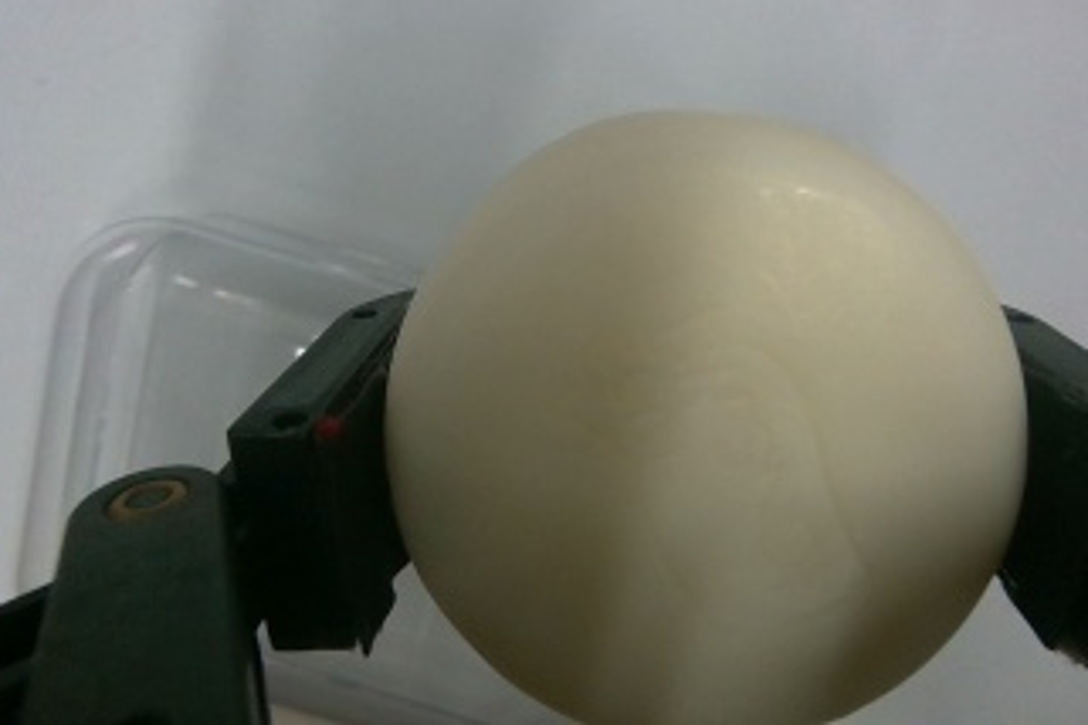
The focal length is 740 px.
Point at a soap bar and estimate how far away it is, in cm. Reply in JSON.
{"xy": [706, 381], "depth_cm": 6.8}
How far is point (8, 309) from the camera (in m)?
0.16
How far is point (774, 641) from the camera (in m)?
0.07
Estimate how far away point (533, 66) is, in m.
0.15
